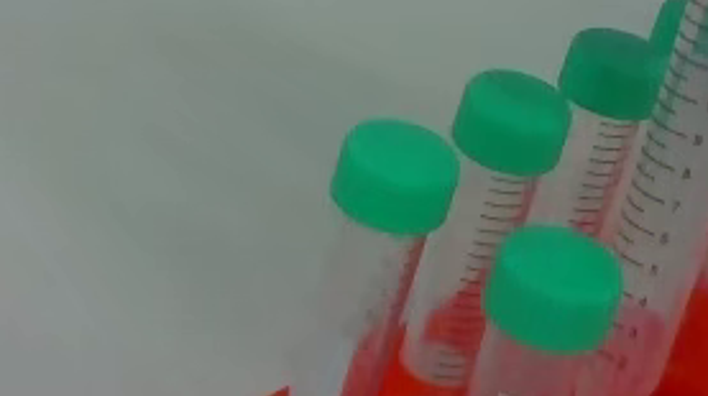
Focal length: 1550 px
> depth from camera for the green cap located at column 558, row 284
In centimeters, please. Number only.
23.7
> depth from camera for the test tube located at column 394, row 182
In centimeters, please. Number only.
25.4
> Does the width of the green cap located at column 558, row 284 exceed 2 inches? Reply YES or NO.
NO
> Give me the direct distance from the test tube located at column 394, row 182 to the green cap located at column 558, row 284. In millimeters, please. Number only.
33
